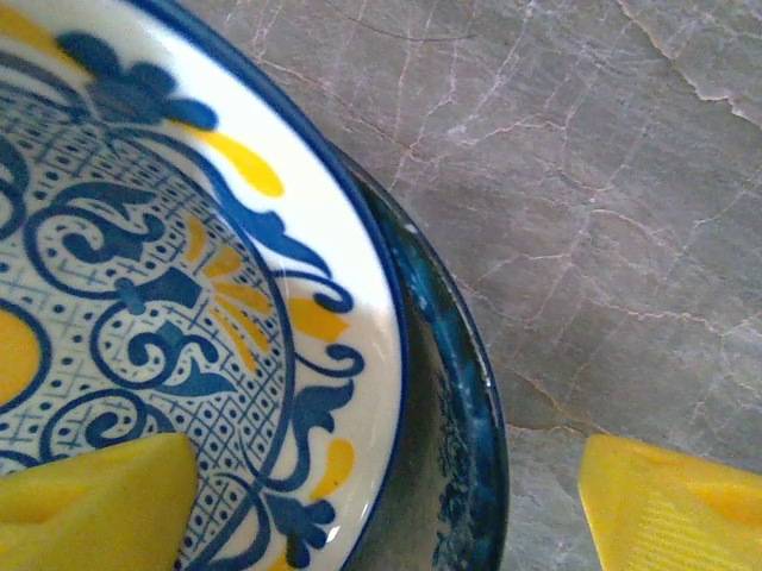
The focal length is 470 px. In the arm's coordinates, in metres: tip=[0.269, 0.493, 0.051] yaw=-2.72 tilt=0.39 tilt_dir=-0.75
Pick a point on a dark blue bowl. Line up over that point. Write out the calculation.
Dark blue bowl: at (457, 393)
Going straight down, the gripper lands at: (387, 456)
Error right in the image ≈ 0.013 m
Error up in the image ≈ 0.022 m
Image right, in the arm's axes = (cos(yaw), sin(yaw)) = (cos(-2.72), sin(-2.72)) = (-0.912, -0.409)
Image up, in the arm's axes = (-sin(yaw), cos(yaw)) = (0.409, -0.912)
Move = error right * image right + error up * image up = 0.013 * (-0.912, -0.409) + 0.022 * (0.409, -0.912) = (-0.003, -0.025) m
Target = tip + move = (0.269, 0.493) + (-0.003, -0.025) = (0.266, 0.468) m
Length of the move = sqrt((-0.003)^2 + (-0.025)^2) = 0.025 m
Lined up already (within 0.02 m)? 0.025 >= 0.02, so no
